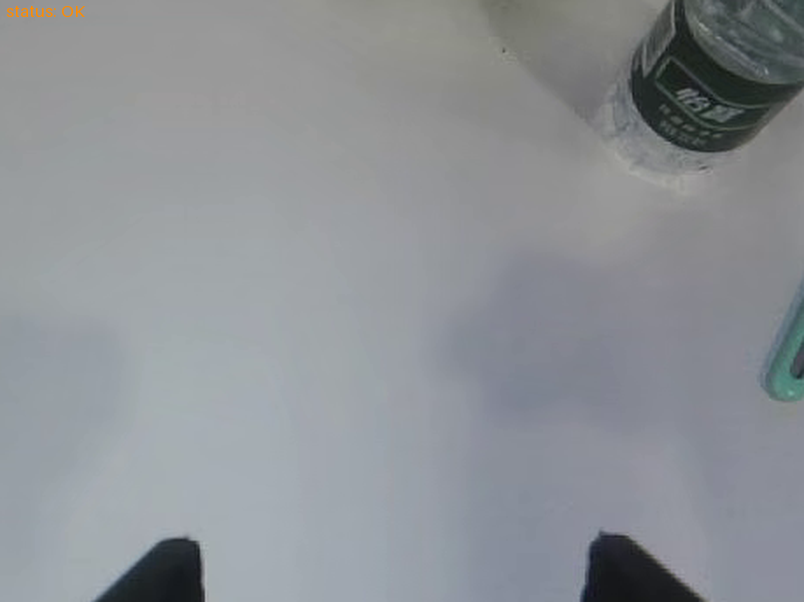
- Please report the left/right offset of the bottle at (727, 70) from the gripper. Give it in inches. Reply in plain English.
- 4 in to the right to line up with the bottle at (727, 70).
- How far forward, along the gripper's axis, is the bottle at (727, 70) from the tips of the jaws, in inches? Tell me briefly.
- Around 8 in forward.
